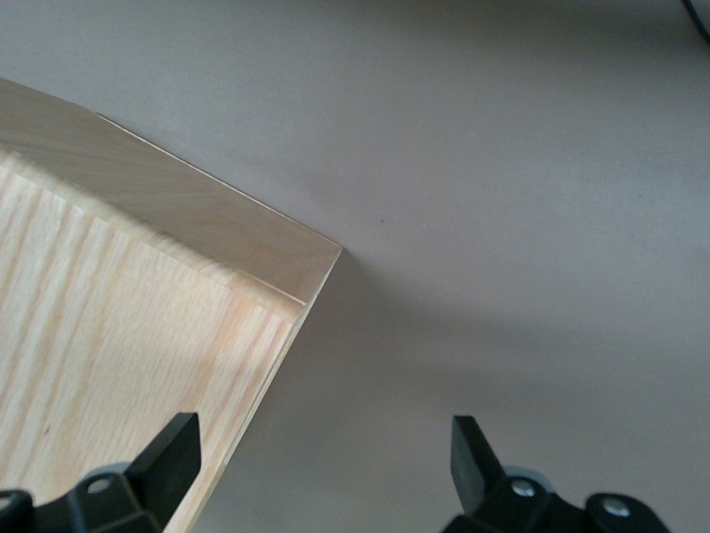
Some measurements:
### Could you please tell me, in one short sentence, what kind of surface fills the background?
It is a plain, smooth grey surface.

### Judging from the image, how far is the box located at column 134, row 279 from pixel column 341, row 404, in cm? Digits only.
36.0

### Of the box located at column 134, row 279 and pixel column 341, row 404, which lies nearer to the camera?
box located at column 134, row 279

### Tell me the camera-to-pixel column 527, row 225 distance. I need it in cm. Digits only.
46.0

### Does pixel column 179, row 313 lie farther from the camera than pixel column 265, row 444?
no

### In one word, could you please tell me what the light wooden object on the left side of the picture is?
Box

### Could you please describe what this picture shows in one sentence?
A light wooden box or tray with raised sides sits on a plain grey surface, with two black gripper fingers visible along the bottom edge.

